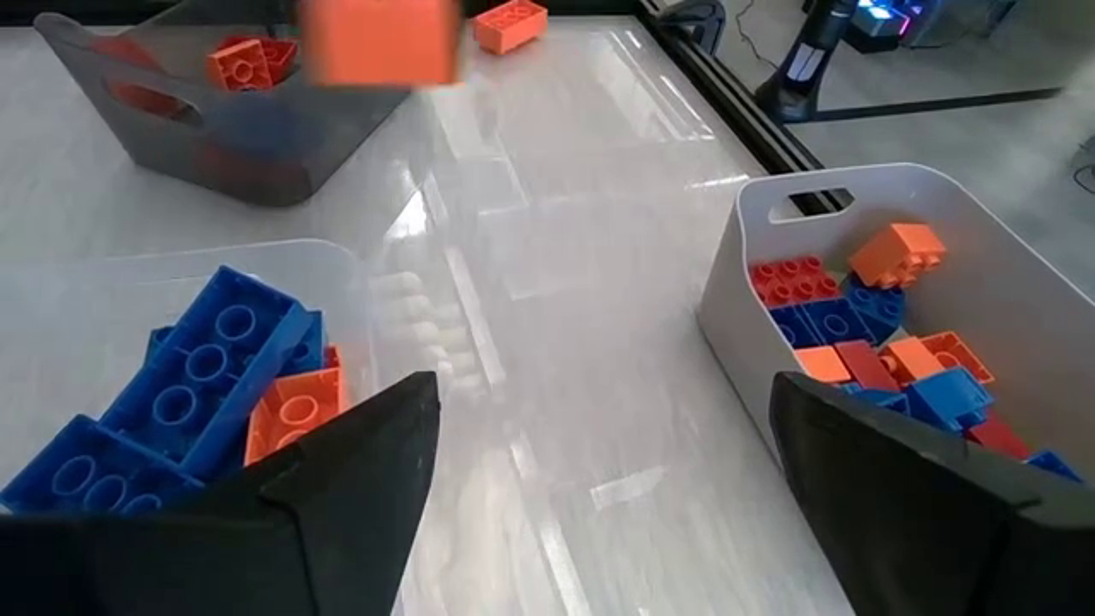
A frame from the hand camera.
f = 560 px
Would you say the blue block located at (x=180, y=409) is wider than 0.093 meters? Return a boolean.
False
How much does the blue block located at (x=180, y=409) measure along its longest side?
0.064 meters.
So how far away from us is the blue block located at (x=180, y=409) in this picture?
0.185 meters.
